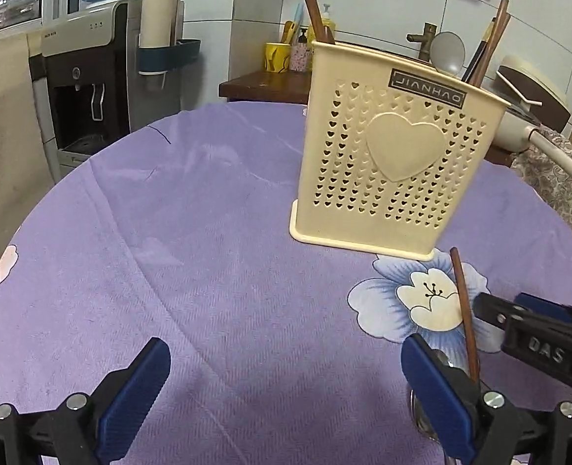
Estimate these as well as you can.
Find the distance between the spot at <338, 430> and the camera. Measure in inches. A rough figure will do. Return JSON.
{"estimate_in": 5}
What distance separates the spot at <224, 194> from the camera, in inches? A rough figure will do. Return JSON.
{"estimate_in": 11}
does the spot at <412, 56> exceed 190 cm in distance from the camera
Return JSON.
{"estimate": false}
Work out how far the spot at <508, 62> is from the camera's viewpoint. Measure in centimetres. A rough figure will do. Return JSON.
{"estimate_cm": 68}
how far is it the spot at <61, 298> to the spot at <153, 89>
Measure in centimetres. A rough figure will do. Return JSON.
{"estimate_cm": 64}
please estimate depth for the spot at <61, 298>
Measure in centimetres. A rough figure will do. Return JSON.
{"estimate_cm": 17}
